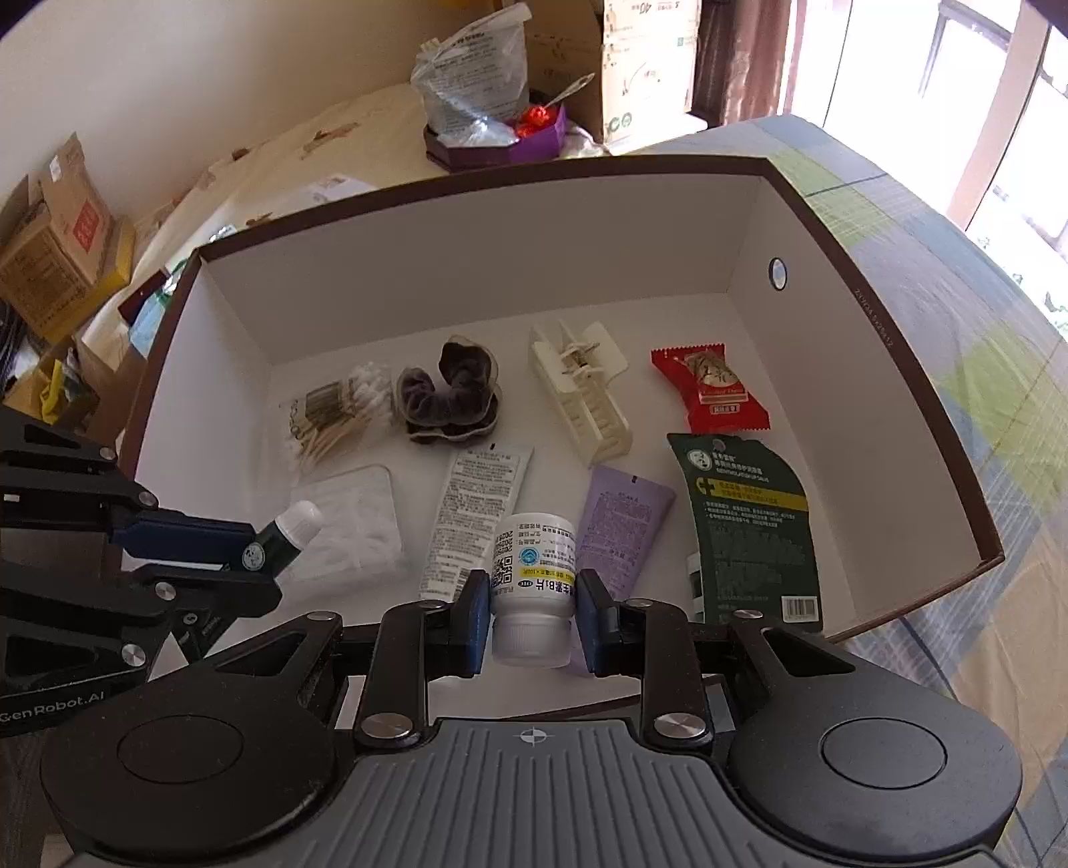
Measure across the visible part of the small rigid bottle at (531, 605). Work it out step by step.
Physical size ≈ 4.4 cm
Edges: (530, 666), (535, 512)
Size in the image = sqrt((535 - 530)^2 + (666 - 512)^2) = 154 px
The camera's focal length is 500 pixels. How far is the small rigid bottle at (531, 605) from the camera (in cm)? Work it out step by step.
Depth = focal length * physical size / size in the image = 500 * 4.4 / 154 = 14.3 cm
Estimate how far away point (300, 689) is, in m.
0.063
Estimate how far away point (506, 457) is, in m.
0.278
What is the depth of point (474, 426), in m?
0.276
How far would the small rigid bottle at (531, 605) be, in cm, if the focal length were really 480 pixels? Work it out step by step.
Depth = focal length * physical size / size in the image = 480 * 4.4 / 154 = 13.7 cm
